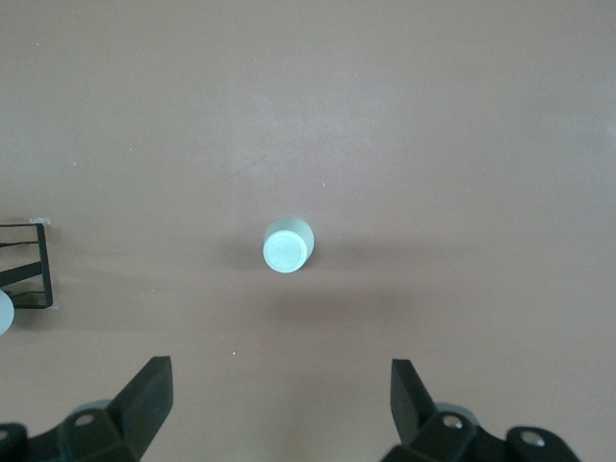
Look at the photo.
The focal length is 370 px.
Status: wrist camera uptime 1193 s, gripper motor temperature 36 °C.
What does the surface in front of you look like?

It is a plain, smooth, greyish-beige surface with a slight sheen.

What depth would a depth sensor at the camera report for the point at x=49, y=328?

about 23.1 inches

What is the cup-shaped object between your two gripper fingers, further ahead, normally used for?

It is normally used for holding drinks.

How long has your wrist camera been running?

My wrist camera has been running for 1193 s.

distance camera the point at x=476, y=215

about 21.8 inches

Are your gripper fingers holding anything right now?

No, there is nothing between your gripper fingers.

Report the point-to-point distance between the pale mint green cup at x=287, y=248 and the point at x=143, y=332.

about 11.5 inches

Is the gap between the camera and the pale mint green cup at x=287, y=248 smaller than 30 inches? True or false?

true

